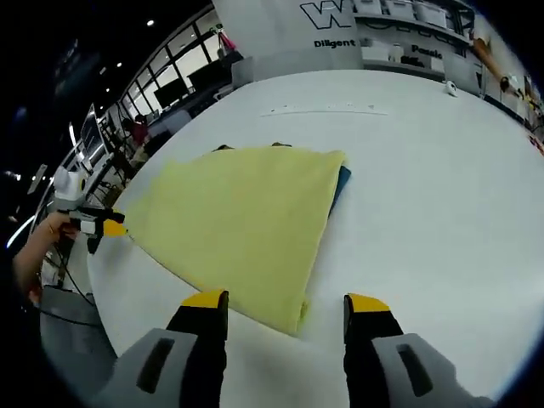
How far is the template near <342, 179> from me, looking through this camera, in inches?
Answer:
about 7.1 inches
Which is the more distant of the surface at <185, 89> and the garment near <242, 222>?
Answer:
the surface at <185, 89>
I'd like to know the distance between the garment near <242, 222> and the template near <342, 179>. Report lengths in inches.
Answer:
about 4.6 inches
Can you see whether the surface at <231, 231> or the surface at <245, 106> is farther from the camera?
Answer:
the surface at <245, 106>
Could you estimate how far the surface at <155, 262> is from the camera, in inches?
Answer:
about 7.5 inches
